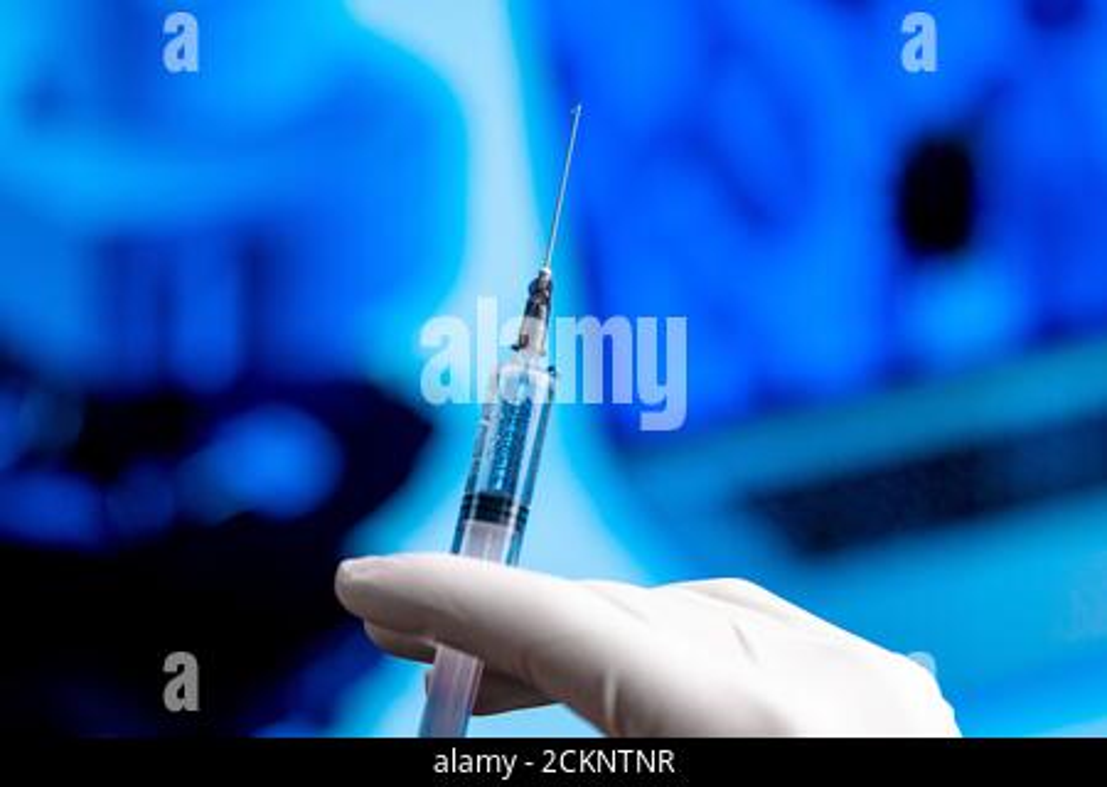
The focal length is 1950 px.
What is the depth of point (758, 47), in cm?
54.9
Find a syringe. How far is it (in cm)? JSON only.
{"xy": [503, 475], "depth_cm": 38.1}
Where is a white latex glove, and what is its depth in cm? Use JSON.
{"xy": [643, 652], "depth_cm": 36.1}
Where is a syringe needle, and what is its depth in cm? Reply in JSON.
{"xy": [562, 193], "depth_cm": 40.1}
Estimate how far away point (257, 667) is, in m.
0.530
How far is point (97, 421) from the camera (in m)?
0.536
